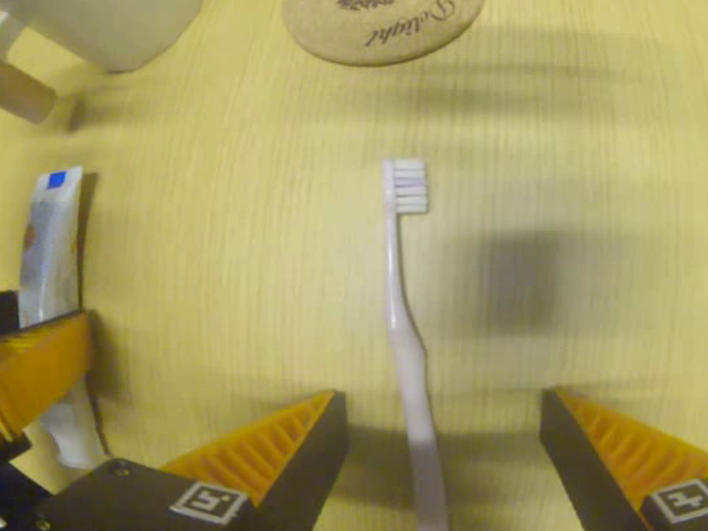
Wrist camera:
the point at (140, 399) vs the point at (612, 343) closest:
The point at (612, 343).
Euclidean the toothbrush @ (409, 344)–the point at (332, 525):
11.2 cm.
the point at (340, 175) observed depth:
16.3 cm.
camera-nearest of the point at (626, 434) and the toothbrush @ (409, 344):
The point at (626, 434).
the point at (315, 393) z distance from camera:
16.5 cm.
